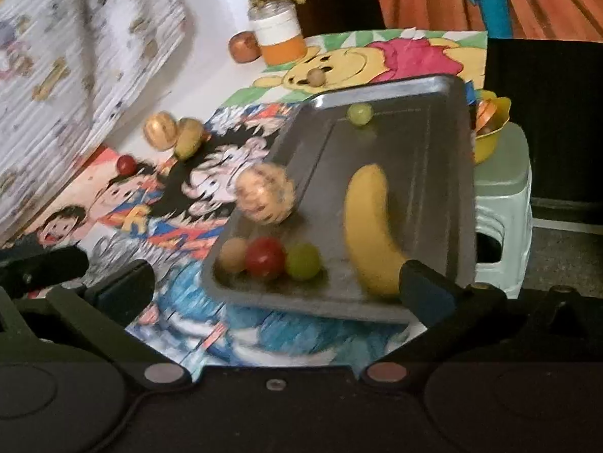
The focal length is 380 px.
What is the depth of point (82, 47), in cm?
47.7
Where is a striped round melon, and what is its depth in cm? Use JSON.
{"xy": [265, 193], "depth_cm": 30.5}
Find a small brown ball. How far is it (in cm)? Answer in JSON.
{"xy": [315, 76], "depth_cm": 53.4}
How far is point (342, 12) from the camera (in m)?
0.862
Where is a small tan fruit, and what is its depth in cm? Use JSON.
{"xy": [232, 254], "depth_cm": 29.1}
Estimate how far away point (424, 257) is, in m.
0.243
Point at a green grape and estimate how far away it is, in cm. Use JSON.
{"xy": [303, 261], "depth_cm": 26.2}
